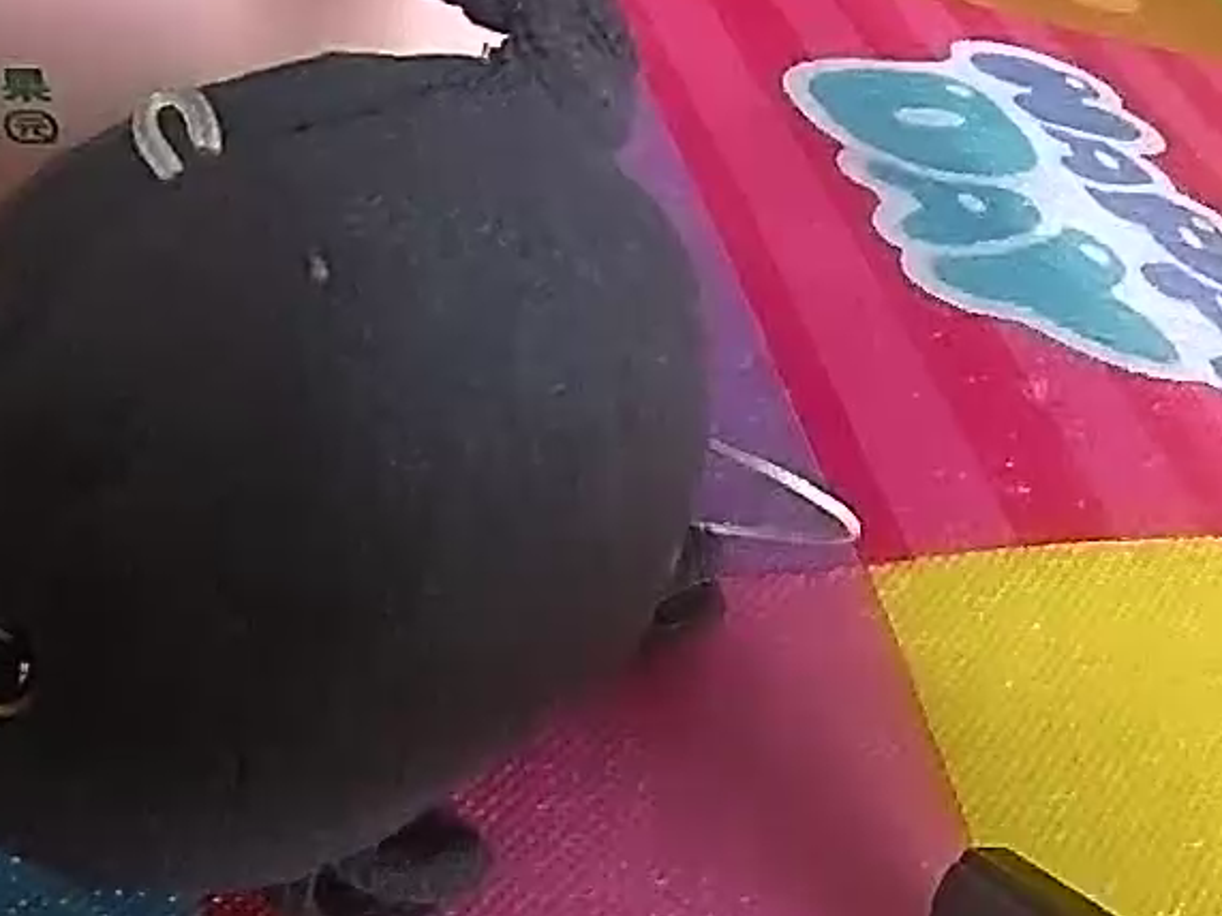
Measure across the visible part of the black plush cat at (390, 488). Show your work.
Real span ≈ 5.9 cm
Edges: (24, 183), (611, 672)
Span in pixels = √((611 - 24)² + (672 - 183)²) = 764 px
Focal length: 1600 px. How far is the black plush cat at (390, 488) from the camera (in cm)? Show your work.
Depth = focal length × real span / span in pixels = 1600 × 5.9 / 764 = 12.4 cm
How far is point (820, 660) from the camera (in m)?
0.18
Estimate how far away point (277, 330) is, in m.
0.12
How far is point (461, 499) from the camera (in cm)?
11.5
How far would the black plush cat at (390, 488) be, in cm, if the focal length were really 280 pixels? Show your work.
Depth = focal length × real span / span in pixels = 280 × 5.9 / 764 = 2.2 cm
